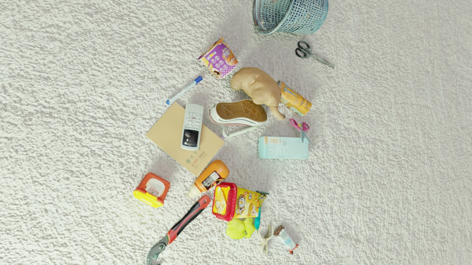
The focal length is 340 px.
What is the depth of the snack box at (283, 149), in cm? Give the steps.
Edge pixels: (258, 147), (308, 147)
Actual size ~ 17.4 cm
Size in the image = 308 - 258 = 50 px
Distance = focal length * actual size / size in the image = 340 * 17.4 / 50 = 118.3 cm
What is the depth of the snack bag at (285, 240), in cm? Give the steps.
Edge pixels: (276, 228), (294, 249)
Actual size ~ 9.3 cm
Size in the image = sqrt((294 - 276)**2 + (249 - 228)**2) = 28 px
Distance = focal length * actual size / size in the image = 340 * 9.3 / 28 = 112.9 cm
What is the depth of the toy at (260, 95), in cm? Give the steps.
Edge pixels: (230, 79), (284, 116)
Actual size ~ 21.5 cm
Size in the image = sqrt((284 - 230)**2 + (116 - 79)**2) = 65 px
Distance = focal length * actual size / size in the image = 340 * 21.5 / 65 = 112.5 cm
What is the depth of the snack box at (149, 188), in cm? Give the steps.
Edge pixels: (134, 189), (163, 205)
Actual size ~ 9.6 cm
Size in the image = sqrt((163 - 134)**2 + (205 - 189)**2) = 33 px
Distance = focal length * actual size / size in the image = 340 * 9.6 / 33 = 98.9 cm
